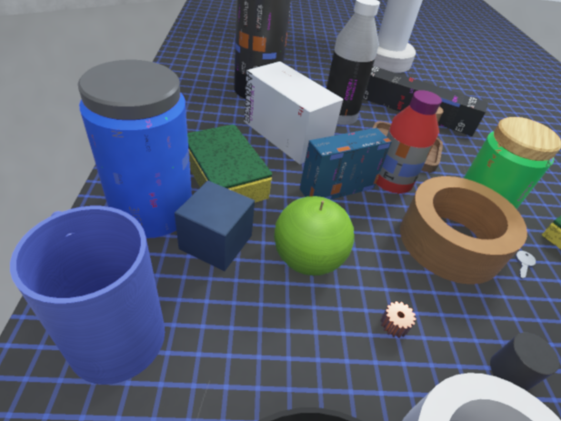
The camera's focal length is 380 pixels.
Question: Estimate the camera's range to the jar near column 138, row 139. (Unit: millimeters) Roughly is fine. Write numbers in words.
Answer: Two hundred ninety-two millimetres

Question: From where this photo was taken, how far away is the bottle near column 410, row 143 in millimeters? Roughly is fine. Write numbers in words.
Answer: Four hundred twenty-one millimetres

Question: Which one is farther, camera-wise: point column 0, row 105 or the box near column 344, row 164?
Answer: Point column 0, row 105

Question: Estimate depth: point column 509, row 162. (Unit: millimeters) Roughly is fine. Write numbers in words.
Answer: Three hundred ninety-four millimetres

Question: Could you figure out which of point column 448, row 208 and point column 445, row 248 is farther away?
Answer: Point column 448, row 208

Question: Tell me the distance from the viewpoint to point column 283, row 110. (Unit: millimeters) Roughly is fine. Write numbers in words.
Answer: Four hundred seventy-two millimetres

